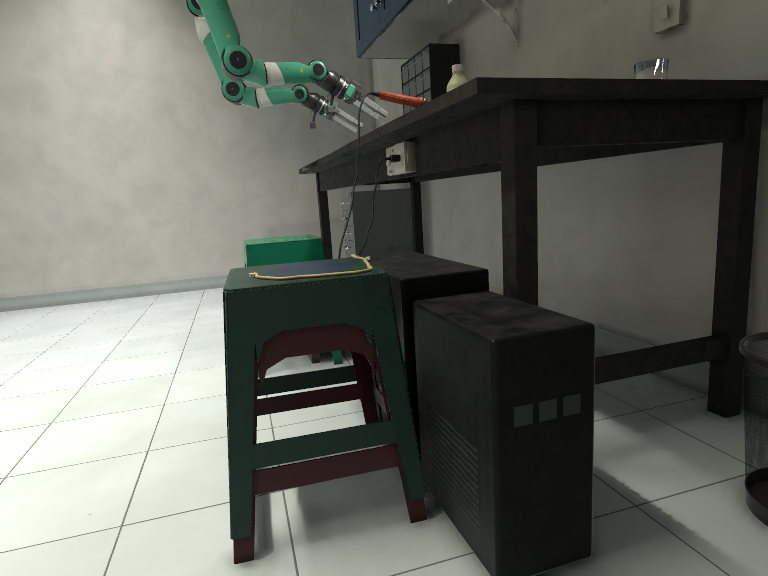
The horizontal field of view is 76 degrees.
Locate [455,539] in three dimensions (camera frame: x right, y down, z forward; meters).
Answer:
(0.121, 0.424, 0.830)

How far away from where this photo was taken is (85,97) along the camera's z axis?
10.365 feet

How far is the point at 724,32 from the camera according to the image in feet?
3.834

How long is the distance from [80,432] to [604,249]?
166.1 centimetres

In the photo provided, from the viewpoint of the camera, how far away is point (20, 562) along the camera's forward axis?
0.843 meters

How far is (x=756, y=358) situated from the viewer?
780 mm

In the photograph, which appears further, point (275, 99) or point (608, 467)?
point (275, 99)

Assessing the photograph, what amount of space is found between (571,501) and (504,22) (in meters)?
1.811

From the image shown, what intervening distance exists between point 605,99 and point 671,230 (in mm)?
592

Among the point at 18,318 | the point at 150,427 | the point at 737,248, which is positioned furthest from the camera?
the point at 18,318

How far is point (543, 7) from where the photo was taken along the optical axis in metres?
1.774

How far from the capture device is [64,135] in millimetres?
3156

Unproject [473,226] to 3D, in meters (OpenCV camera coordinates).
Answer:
(0.449, -0.308, 2.466)

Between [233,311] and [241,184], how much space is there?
9.755 ft

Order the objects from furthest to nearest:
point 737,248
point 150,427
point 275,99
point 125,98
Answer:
1. point 125,98
2. point 275,99
3. point 150,427
4. point 737,248

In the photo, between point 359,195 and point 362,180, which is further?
point 359,195

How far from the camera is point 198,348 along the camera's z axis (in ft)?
6.778

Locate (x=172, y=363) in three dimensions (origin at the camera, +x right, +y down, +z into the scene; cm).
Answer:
(-81.1, 28.9, 188.6)

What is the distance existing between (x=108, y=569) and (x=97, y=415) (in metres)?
0.744

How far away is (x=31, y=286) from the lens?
10.594ft

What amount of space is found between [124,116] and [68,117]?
1.066 ft

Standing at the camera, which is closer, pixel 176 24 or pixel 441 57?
pixel 441 57

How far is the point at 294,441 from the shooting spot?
0.810m
